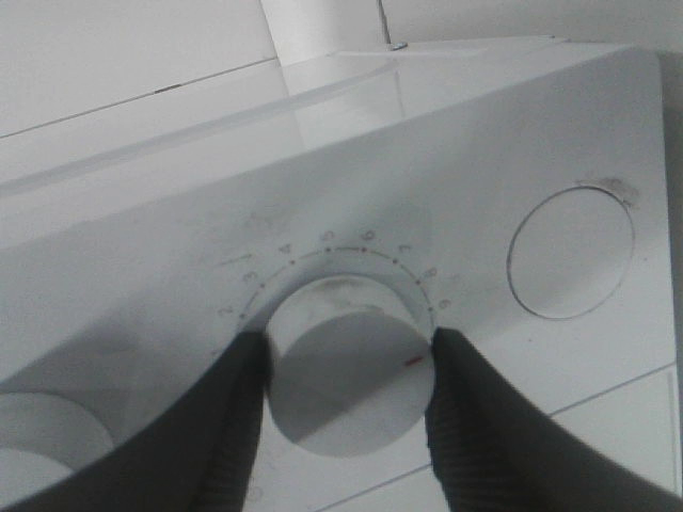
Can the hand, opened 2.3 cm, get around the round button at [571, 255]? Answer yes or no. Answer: no
